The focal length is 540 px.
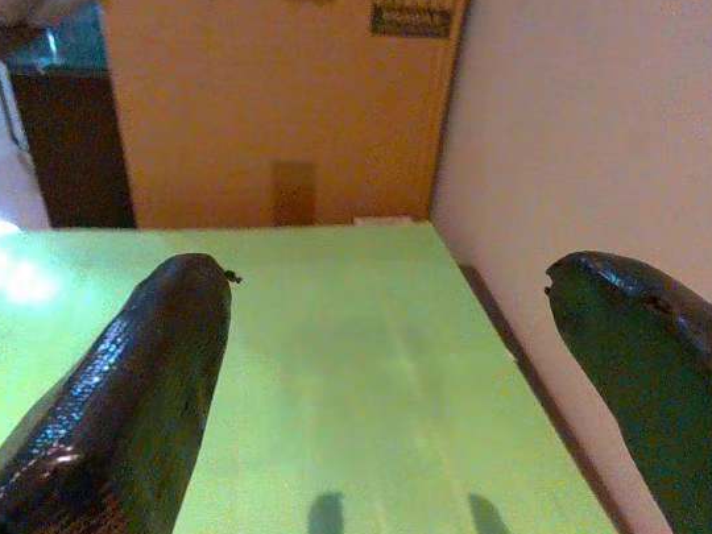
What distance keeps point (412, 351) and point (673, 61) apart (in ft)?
0.783

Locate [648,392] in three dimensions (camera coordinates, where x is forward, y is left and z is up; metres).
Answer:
(0.077, -0.042, -0.018)

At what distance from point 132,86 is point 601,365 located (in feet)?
1.559

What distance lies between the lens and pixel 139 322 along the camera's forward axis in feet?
0.241

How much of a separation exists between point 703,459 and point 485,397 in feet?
0.983

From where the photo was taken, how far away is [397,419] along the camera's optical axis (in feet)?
1.101

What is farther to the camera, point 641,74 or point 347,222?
point 347,222

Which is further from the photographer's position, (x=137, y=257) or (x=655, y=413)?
(x=137, y=257)

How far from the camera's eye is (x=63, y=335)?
367 millimetres

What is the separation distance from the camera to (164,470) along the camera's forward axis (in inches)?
2.78

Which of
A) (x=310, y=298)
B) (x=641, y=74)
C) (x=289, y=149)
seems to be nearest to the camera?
(x=641, y=74)

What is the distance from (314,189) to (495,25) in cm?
22.8

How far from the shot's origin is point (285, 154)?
515mm

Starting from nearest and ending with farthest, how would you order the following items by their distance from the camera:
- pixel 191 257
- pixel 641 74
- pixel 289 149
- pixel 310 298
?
pixel 191 257, pixel 641 74, pixel 310 298, pixel 289 149

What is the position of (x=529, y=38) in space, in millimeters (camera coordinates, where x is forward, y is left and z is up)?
(380, -128, 167)

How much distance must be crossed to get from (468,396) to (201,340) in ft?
0.984

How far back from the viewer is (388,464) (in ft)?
1.014

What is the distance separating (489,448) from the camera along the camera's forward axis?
32.4 centimetres

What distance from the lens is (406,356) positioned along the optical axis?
38.1 cm

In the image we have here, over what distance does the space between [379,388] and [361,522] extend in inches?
3.62

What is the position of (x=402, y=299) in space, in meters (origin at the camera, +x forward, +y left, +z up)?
(0.433, -0.039, -0.027)

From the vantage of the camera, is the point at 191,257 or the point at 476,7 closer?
the point at 191,257

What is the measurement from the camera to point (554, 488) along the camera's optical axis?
307mm
